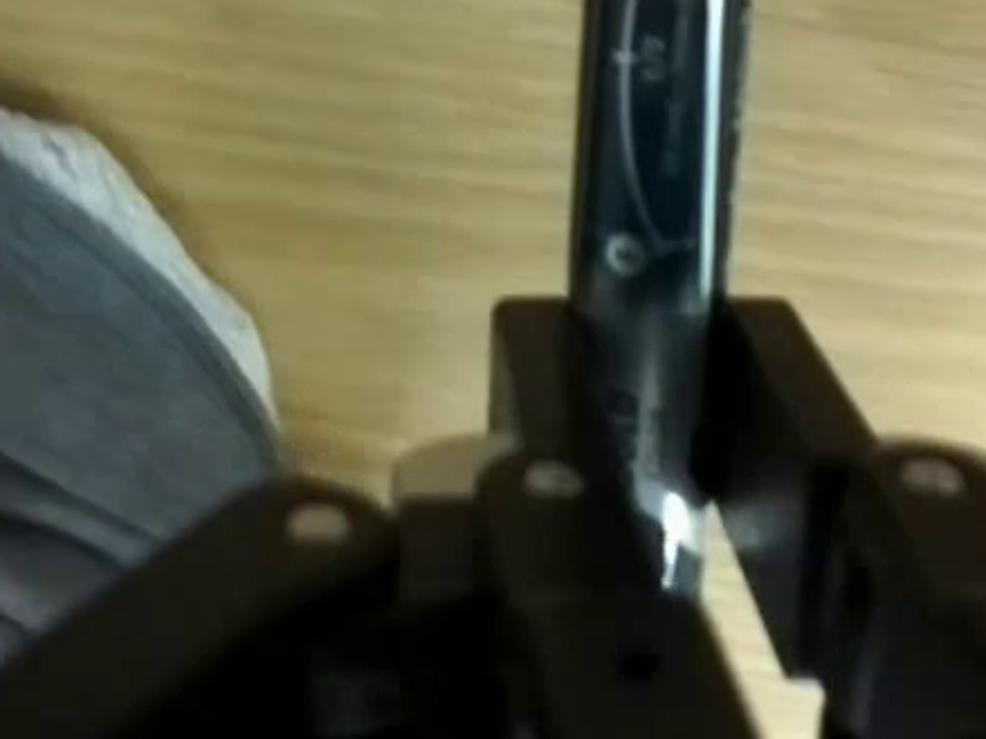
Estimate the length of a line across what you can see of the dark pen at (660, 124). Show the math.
True span ≈ 1.5 cm
Edges: (579, 118), (740, 131)
Span in the image = √((740 − 579)² + (131 − 118)²) = 162 px
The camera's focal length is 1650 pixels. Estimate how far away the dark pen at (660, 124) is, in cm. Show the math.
Depth = focal length × true span / span in the image = 1650 × 1.5 / 162 = 15.3 cm
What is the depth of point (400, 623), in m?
0.119
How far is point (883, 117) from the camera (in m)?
0.275
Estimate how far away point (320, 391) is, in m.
0.308
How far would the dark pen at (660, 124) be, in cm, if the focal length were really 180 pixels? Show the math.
Depth = focal length × true span / span in the image = 180 × 1.5 / 162 = 1.7 cm
